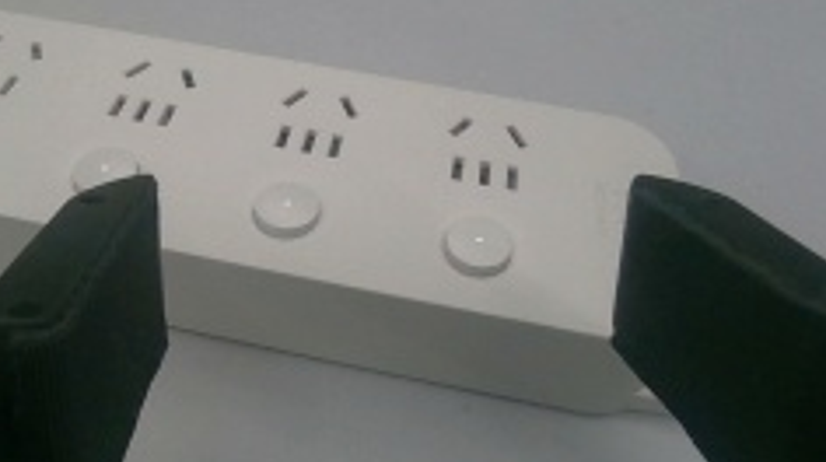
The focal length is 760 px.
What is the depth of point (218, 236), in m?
0.16
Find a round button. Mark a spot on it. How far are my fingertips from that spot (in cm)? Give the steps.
Where the fingertips would meet: pixel (367, 222), depth ~ 11.2 cm
Round button: pixel (474, 239), depth ~ 16.3 cm
Ahead = object depth - fingertip depth = 16.3 - 11.2 = 5.1 cm
Right of the fingertips ~ 2.7 cm
Down from the fingertips ~ 0.7 cm
Straight-line distance = sqrt(ahead**2 + right**2 + down**2) = sqrt(5.1**2 + 2.7**2 + 0.7**2) = 5.8 cm
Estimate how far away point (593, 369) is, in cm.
15.9
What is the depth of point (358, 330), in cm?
16.6
